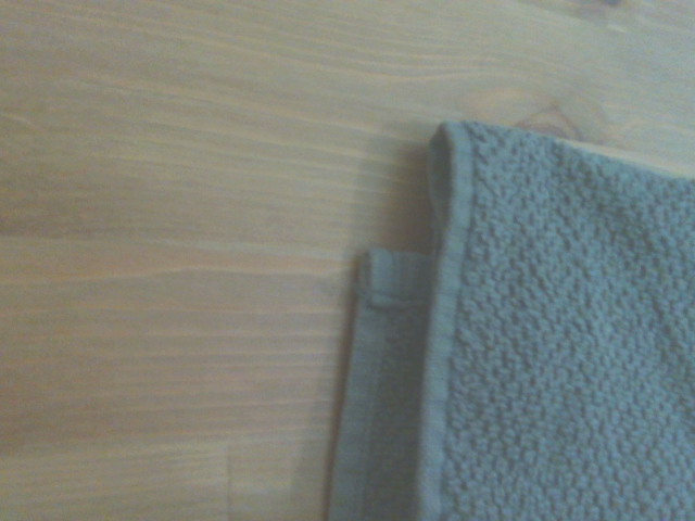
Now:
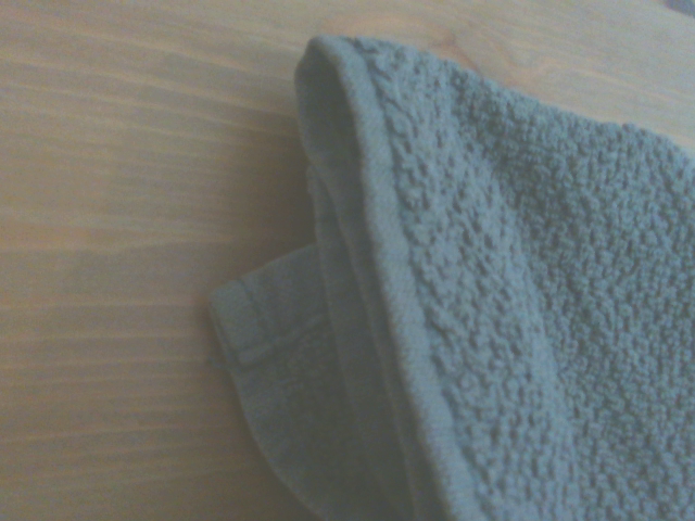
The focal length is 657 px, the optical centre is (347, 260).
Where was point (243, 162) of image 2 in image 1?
[402, 207]
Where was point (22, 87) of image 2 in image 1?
[262, 159]
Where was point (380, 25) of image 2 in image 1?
[501, 97]
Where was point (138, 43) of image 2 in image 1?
[333, 124]
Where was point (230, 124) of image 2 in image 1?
[394, 179]
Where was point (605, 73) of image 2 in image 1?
[681, 126]
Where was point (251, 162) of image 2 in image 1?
[407, 207]
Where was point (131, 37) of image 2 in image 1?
[329, 119]
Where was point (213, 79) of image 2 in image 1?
[382, 147]
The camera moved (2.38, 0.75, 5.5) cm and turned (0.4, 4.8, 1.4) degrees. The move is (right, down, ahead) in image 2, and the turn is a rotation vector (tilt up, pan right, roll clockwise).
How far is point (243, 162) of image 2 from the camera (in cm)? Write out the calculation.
In image 1: (402, 207)
Lens distortion: small
Without the rotation = (402, 207) rotated by (-0.4, -4.8, -1.4) degrees = (346, 211)
Shift in x = 346 - 243 = 103 px
Pixels from centre = 346 - 347 = -1 px
Depth = (focal length × move right - pixels from centre × move ahead) / shift = (657 × 2.38 - (-1) × 5.5) / 103 = (1563.66 - (-5.5)) / 103 = 1569.16 / 103 = 15.2 cm
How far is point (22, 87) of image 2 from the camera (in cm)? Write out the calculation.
In image 1: (262, 159)
Lens distortion: small
Without the rotation = (262, 159) rotated by (-0.4, -4.8, -1.4) degrees = (203, 165)
Shift in x = 203 - 22 = 181 px
Pixels from centre = 203 - 347 = -144 px
Depth = (focal length × move right - pixels from centre × move ahead) / shift = (657 × 2.38 - (-144) × 5.5) / 181 = (1563.66 - (-792)) / 181 = 2355.66 / 181 = 13.0 cm
